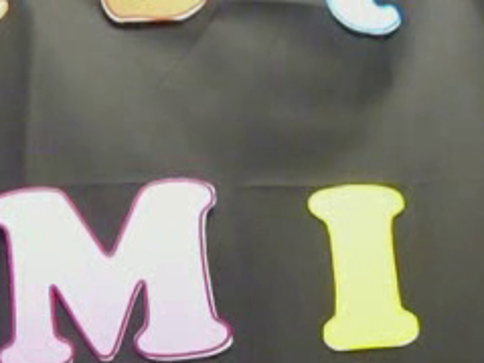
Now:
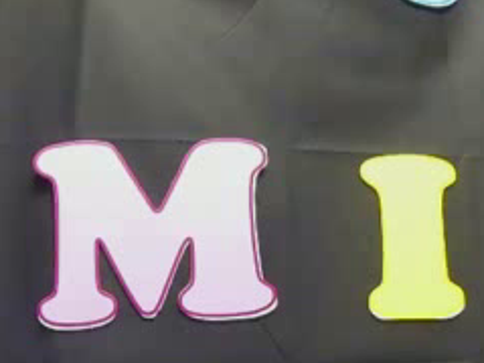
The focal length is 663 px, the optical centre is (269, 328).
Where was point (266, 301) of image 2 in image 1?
[221, 338]
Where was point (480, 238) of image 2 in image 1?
[431, 264]
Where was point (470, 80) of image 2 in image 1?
[415, 106]
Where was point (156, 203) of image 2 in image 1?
[108, 247]
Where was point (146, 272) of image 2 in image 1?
[101, 316]
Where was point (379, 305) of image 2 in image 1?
[333, 336]
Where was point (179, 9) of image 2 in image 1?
[123, 49]
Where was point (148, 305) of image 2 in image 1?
[105, 348]
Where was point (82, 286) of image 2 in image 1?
[38, 333]
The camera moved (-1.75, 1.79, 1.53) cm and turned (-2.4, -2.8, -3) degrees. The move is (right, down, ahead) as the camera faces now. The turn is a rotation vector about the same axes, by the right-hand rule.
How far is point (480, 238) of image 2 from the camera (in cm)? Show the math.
Same point in image 1: (431, 264)
Lens distortion: too large to triangulate
Estimated depth ~ 102.6 cm
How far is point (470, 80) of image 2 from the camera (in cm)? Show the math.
Same point in image 1: (415, 106)
Lens distortion: too large to triangulate
Estimated depth ~ 103.3 cm
